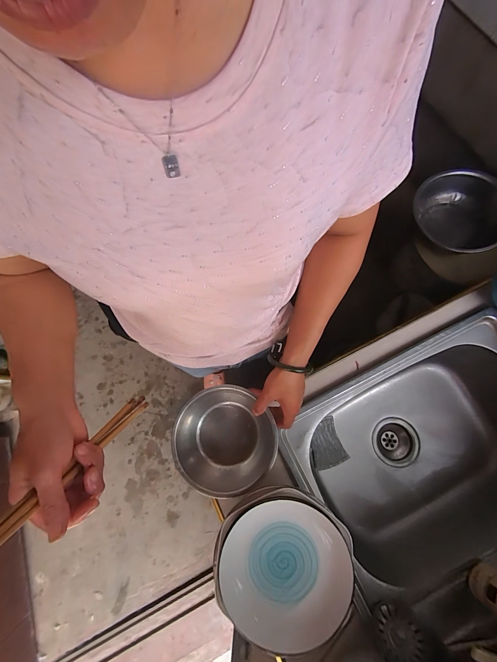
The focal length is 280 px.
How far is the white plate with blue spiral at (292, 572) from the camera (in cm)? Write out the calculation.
Opposite edges: (283, 488), (283, 656)
Actual size ≈ 23.2 cm
Size in the image = 656 - 488 = 168 px
Distance = focal length × actual size / size in the image = 280 × 23.2 / 168 = 38.7 cm
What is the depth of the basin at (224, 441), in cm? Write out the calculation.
Opposite edges: (224, 384), (224, 498)
Actual size ≈ 20.4 cm
Size in the image = 498 - 384 = 114 px
Distance = focal length × actual size / size in the image = 280 × 20.4 / 114 = 50.1 cm
